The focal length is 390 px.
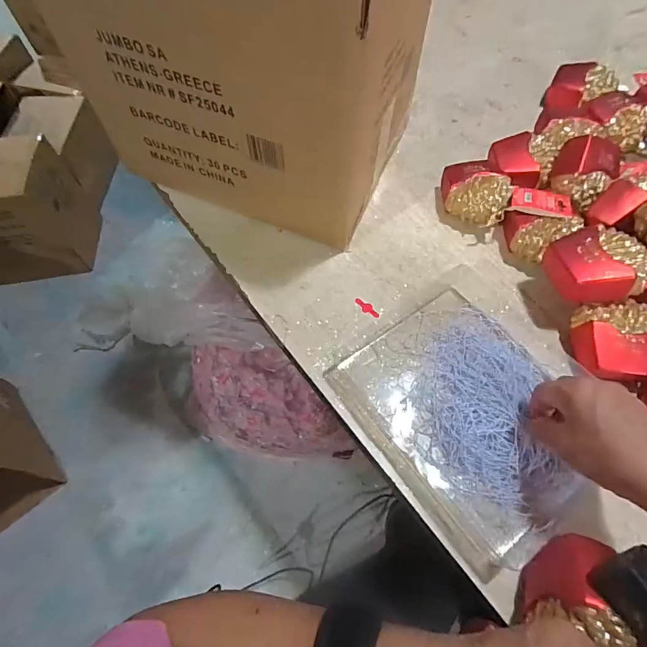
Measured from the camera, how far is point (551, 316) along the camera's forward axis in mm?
408

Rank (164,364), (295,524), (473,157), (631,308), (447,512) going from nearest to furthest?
1. (447,512)
2. (631,308)
3. (473,157)
4. (295,524)
5. (164,364)

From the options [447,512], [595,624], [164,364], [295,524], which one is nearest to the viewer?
[595,624]

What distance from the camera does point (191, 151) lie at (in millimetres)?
427

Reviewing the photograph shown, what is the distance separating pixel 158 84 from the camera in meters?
0.371

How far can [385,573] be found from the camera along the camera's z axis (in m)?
0.503

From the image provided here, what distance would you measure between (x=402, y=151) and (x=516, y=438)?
39.8 cm

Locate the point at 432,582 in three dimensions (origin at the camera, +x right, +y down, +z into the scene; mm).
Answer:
(137, 327, 491)

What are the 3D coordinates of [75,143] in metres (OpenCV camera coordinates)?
(-0.812, -0.591, 1.275)

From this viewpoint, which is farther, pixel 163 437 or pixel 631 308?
pixel 163 437

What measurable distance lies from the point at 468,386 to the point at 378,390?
0.268 ft

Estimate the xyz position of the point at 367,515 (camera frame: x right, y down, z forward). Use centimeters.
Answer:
(10.8, 47.2, 95.6)

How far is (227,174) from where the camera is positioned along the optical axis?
1.406 ft

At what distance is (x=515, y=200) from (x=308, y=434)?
59.3 cm

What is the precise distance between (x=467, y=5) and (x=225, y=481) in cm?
115.2

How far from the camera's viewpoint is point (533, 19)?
2.214ft

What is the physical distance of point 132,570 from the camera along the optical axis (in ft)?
3.065

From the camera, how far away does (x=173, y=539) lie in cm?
96.1

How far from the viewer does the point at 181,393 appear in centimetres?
105.9

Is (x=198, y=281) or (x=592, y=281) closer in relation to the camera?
(x=592, y=281)

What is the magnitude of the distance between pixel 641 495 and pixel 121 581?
43.13 inches

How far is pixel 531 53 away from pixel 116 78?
0.631 meters

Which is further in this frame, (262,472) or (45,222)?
(45,222)
